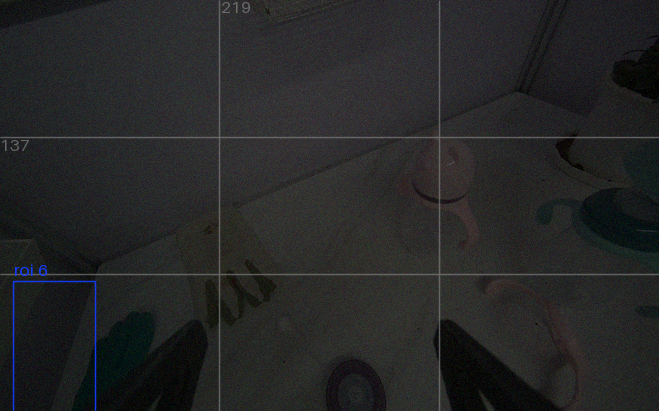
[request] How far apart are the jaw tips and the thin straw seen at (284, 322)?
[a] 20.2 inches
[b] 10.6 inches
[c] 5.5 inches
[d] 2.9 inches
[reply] b
